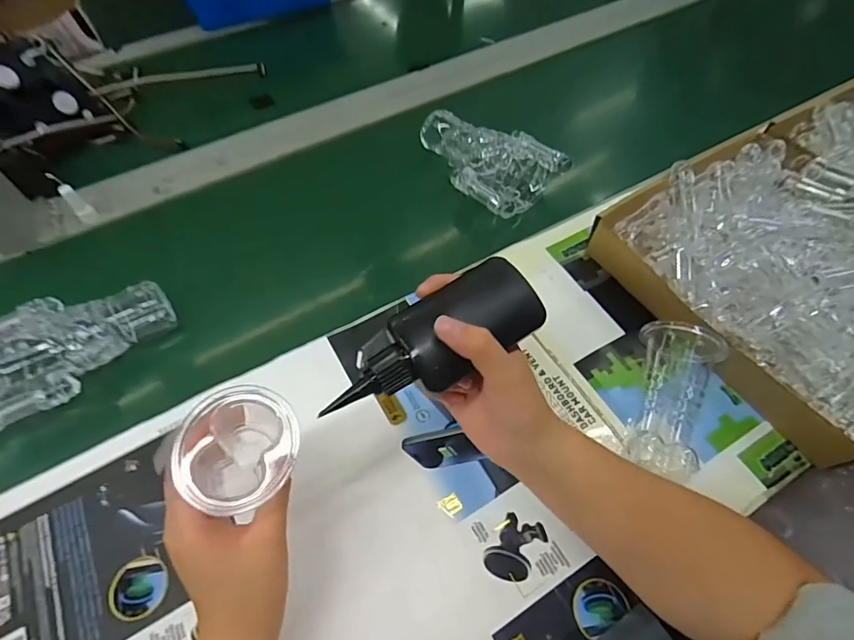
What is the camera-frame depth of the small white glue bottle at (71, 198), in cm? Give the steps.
Edges: (49, 172), (91, 224)
Actual span parallel to the image plane ≈ 8.1 cm
Apparent span = √((91 - 49)² + (224 - 172)²) = 67 px
Focal length ≈ 450 px
Depth = focal length · actual span / apparent span = 450 · 8.1 / 67 = 54.4 cm
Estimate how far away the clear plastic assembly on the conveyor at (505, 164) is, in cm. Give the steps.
Edges: (422, 125), (544, 191)
Actual span parallel to the image plane ≈ 17.7 cm
Apparent span = √((544 - 422)² + (191 - 125)²) = 139 px
Depth = focal length · actual span / apparent span = 450 · 17.7 / 139 = 57.3 cm
